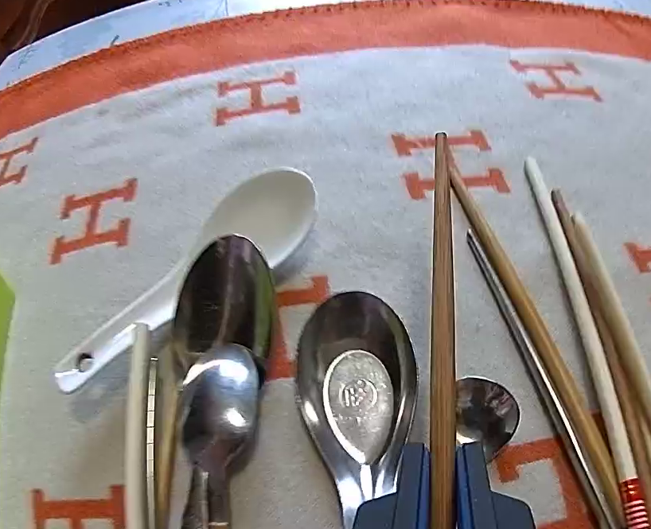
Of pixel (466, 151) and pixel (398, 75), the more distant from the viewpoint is pixel (398, 75).
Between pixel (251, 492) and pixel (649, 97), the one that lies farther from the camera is pixel (649, 97).
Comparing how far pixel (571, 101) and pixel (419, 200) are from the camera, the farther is pixel (571, 101).
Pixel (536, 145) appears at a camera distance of 0.228 m.
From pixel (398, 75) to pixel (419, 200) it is 0.100 m.
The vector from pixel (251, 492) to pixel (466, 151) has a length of 0.179 m.
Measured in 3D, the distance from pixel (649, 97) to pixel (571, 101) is 0.066 m.
